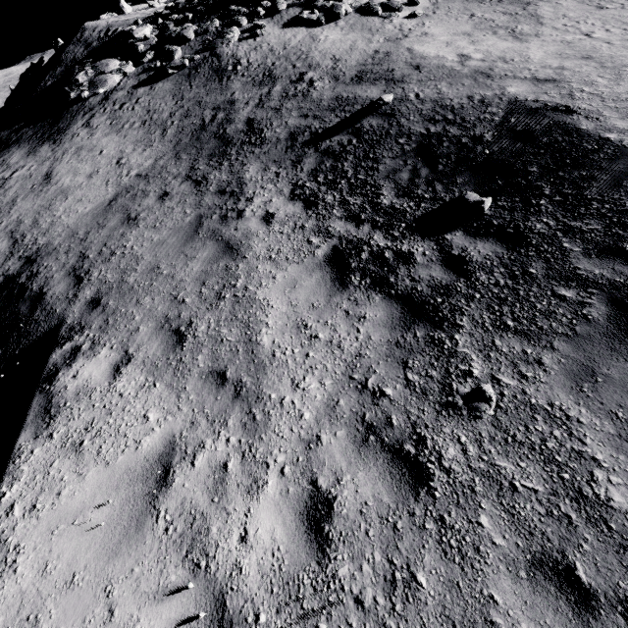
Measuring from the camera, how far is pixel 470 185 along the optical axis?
6.52 m

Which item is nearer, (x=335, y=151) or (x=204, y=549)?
(x=204, y=549)

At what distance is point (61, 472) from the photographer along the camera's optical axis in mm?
3924

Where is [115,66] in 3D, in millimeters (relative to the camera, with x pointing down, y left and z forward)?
(-12822, 10283, 16250)

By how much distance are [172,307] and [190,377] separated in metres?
1.80

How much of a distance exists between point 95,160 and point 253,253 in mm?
9693

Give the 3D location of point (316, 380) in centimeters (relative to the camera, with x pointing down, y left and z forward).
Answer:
(89, -3, 421)

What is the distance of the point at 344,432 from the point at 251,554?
4.85 feet

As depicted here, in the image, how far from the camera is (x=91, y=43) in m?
20.3

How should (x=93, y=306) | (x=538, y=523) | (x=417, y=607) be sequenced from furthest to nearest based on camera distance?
(x=93, y=306) > (x=538, y=523) > (x=417, y=607)

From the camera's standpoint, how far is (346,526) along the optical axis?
3002mm

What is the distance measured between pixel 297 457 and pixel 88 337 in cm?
497

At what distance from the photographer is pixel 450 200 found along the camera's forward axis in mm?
6398

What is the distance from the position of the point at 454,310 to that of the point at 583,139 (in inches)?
192

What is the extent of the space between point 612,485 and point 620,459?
0.87 feet

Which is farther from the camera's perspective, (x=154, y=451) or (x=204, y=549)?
(x=154, y=451)

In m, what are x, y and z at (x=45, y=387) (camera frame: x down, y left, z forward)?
(1.20, 4.40, 5.15)

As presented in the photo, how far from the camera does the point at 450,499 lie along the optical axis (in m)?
2.93

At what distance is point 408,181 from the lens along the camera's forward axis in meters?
7.11

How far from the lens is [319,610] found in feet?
8.62

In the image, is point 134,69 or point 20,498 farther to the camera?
point 134,69

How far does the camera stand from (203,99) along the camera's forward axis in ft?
41.6

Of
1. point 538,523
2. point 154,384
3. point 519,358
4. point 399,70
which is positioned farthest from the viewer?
point 399,70
